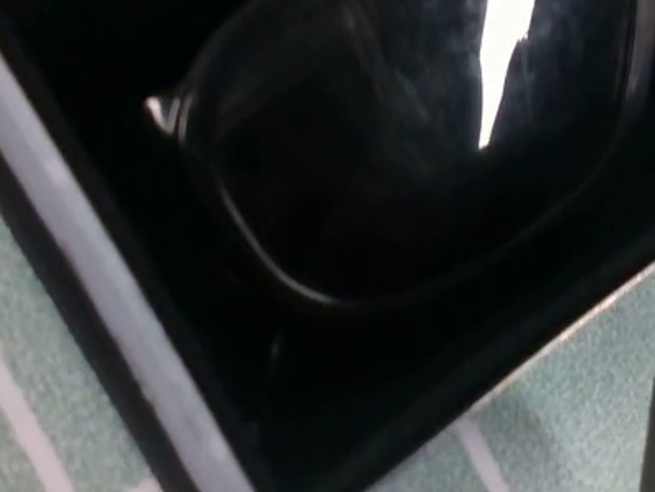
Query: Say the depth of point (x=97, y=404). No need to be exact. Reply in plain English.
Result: Measured from the camera, point (x=97, y=404) is 13 centimeters away.
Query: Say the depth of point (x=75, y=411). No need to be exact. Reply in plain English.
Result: Measured from the camera, point (x=75, y=411) is 13 centimeters away.
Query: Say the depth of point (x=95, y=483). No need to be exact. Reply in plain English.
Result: Measured from the camera, point (x=95, y=483) is 13 centimeters away.
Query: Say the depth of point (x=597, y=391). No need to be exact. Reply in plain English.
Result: Measured from the camera, point (x=597, y=391) is 15 centimeters away.
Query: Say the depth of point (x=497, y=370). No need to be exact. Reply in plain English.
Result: Measured from the camera, point (x=497, y=370) is 10 centimeters away.
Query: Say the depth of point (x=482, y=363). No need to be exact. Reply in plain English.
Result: Measured from the camera, point (x=482, y=363) is 10 centimeters away.
